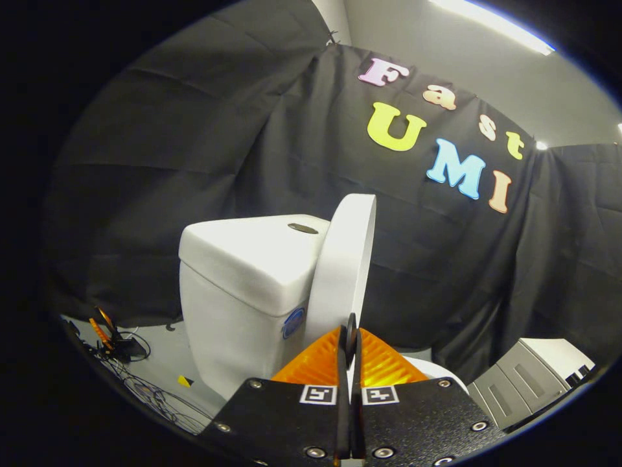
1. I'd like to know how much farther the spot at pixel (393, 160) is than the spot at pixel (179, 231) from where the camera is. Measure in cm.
18.1cm
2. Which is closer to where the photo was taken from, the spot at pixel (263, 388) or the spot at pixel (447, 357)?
the spot at pixel (263, 388)
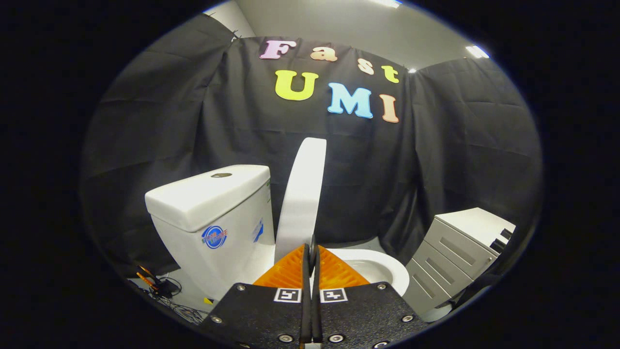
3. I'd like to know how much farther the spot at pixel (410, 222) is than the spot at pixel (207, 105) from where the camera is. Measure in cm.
25.8cm
